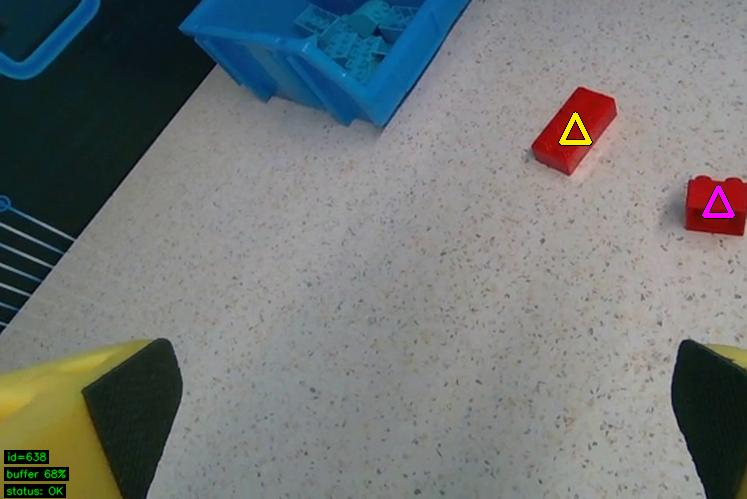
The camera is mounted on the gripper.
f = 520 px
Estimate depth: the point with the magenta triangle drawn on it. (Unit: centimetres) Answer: 29.6 centimeters
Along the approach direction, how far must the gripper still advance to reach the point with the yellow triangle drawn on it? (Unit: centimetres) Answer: 28.7 centimeters
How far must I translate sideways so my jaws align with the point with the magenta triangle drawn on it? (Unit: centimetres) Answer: Right by 17.0 centimeters
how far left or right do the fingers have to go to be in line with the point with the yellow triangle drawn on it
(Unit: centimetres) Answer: Right by 10.9 centimeters
